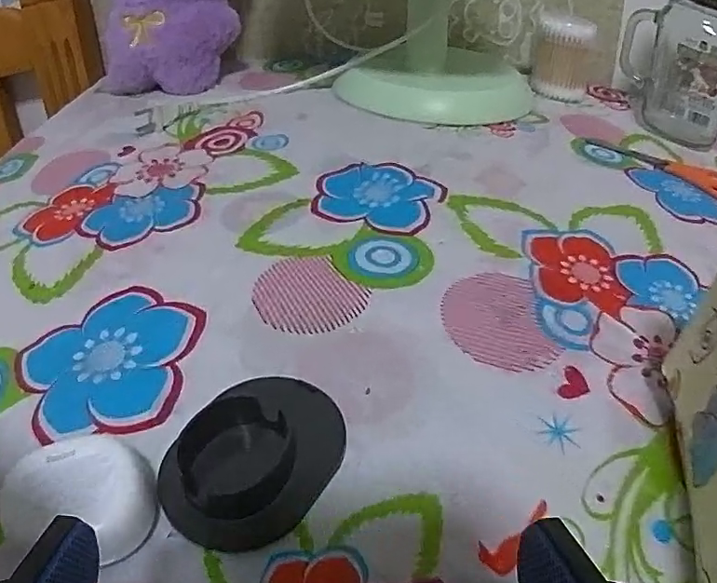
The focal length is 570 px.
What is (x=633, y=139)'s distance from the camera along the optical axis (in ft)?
1.416

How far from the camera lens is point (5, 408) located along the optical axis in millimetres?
203

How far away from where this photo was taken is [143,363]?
0.224 metres

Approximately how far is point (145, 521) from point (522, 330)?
170 millimetres

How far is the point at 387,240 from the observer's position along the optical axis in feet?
0.971

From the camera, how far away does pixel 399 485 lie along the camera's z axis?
0.598 ft

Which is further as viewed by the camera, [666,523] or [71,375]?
[71,375]

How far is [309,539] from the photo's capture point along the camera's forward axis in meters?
0.166

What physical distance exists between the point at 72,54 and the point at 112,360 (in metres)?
0.475

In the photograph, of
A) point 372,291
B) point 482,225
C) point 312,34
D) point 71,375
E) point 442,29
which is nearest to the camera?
point 71,375

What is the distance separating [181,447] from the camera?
0.584 feet

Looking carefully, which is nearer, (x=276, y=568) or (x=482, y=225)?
(x=276, y=568)

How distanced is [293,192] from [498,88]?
0.216 metres

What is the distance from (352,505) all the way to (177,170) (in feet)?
0.877

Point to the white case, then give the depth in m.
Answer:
[80, 494], 0.152 m

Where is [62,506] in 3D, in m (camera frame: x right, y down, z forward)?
(-0.090, 0.064, 0.149)

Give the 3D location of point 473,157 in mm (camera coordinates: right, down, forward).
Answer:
(78, -91, 376)

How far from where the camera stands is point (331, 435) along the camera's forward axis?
195mm
